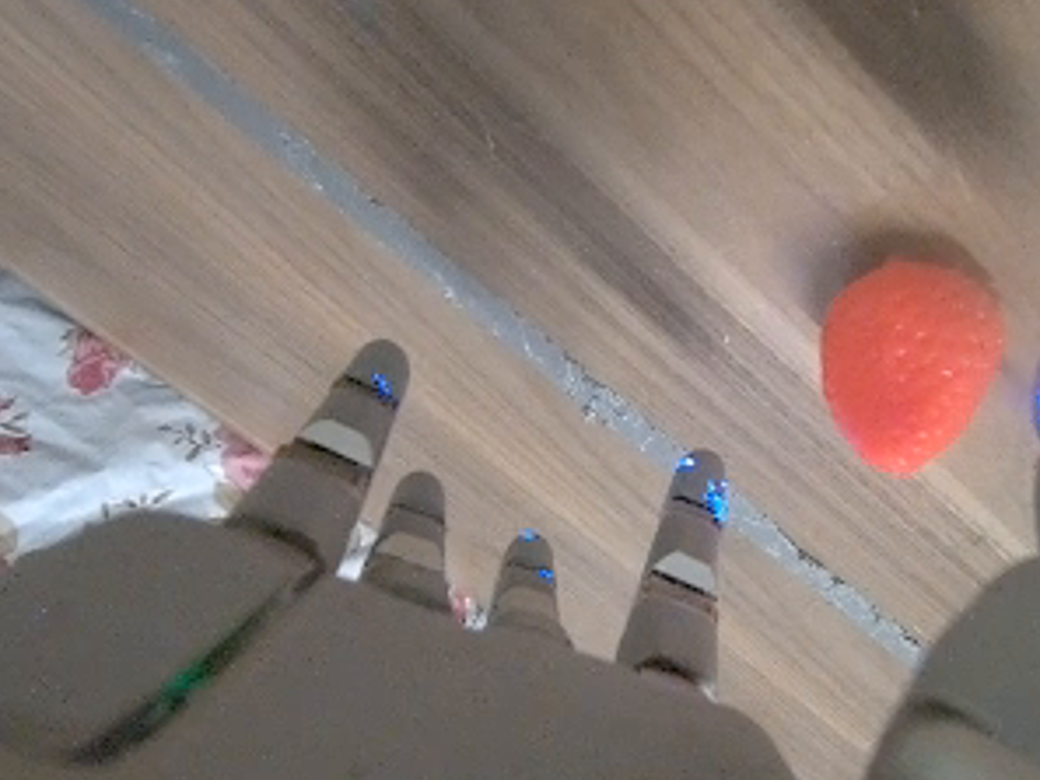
How wide must the gripper open to fit around the orange ball @ 915,330, in centimeters?
Answer: 3.6 cm
Estimate the camera's range to the orange ball @ 915,330. Use centimeters.
Answer: 16.9 cm
